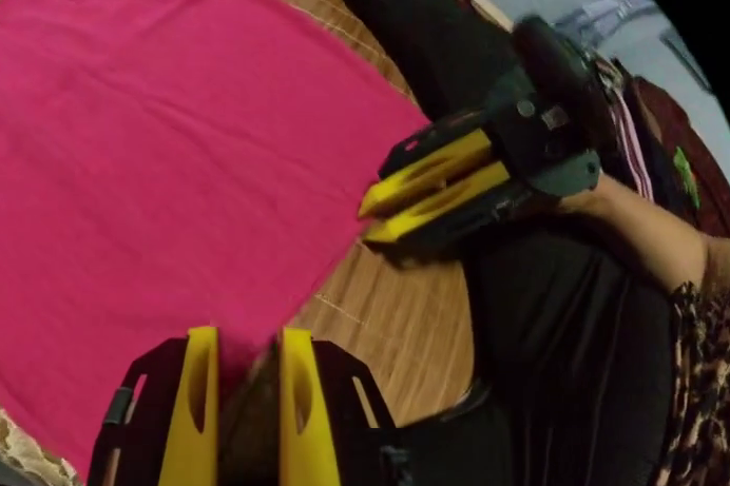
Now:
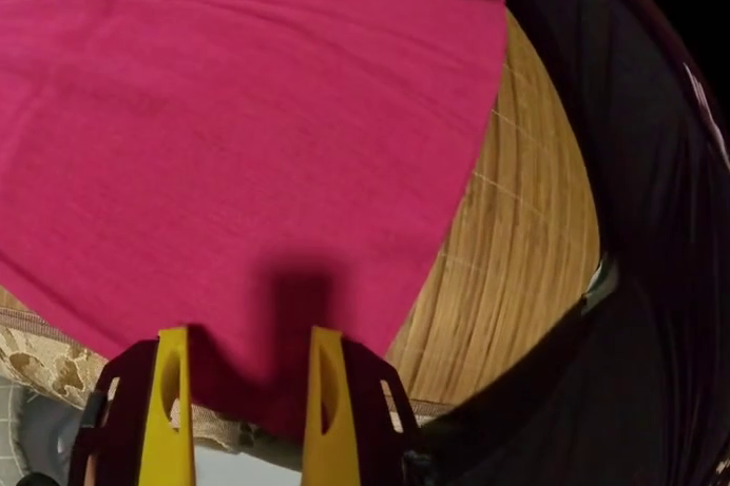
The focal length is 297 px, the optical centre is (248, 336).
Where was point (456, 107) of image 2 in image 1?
[319, 231]
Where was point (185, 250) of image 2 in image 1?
[46, 310]
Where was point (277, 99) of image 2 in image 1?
[154, 204]
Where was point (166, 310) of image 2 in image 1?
[20, 354]
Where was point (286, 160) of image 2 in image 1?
[142, 257]
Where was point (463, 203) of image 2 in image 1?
[297, 319]
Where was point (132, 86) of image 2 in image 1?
[55, 163]
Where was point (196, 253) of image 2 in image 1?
[53, 315]
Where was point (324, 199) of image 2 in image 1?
[162, 296]
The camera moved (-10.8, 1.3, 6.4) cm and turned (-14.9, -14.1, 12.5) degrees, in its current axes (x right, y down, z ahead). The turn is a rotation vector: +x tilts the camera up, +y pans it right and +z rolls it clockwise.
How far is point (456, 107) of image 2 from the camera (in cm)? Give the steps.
Match in image 1: (319, 231)
Lens distortion: too large to triangulate
Depth ≈ 23.3 cm
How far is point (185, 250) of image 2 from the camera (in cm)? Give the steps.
Match in image 1: (46, 310)
Lens distortion: too large to triangulate
Depth ≈ 27.4 cm
